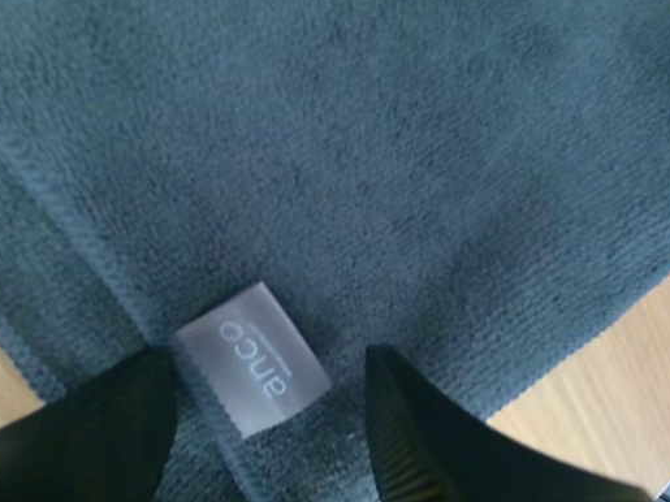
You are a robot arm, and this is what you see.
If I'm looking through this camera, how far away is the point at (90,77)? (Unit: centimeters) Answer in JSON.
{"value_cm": 8.9}

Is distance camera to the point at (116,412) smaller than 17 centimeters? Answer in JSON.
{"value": true}

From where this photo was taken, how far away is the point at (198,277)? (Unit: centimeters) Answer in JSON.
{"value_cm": 9.9}

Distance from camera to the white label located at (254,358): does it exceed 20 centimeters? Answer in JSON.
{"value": false}

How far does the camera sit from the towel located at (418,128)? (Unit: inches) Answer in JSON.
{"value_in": 4.5}

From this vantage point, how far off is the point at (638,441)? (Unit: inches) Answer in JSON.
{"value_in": 7.8}

